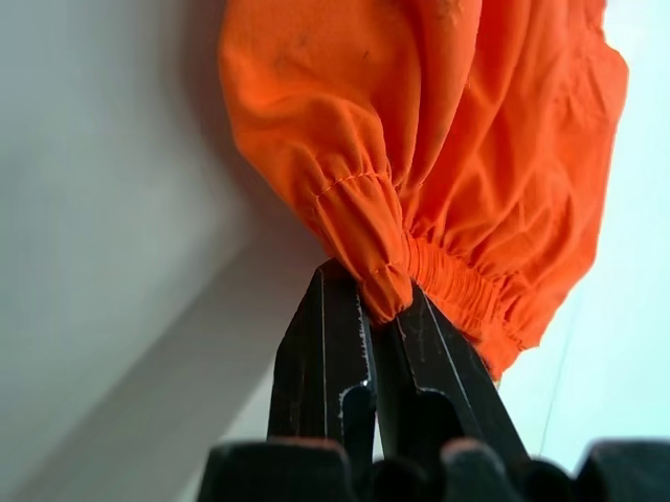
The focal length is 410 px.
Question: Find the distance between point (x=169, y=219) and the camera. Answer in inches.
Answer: approx. 3.7 in

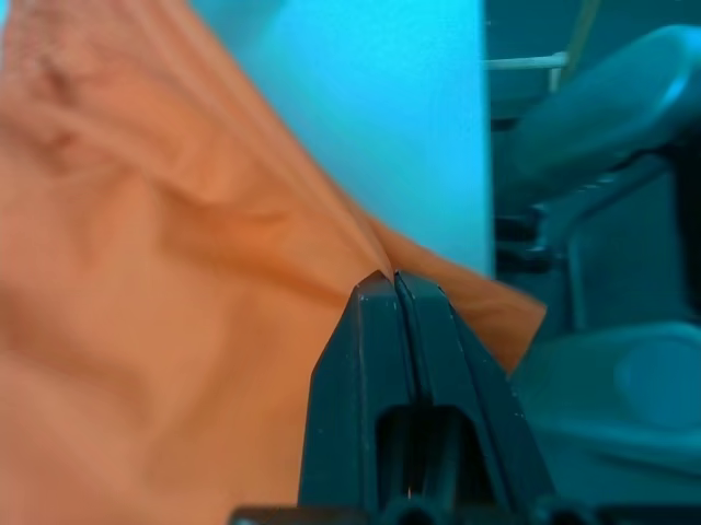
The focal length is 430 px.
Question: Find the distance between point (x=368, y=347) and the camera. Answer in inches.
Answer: approx. 2.6 in

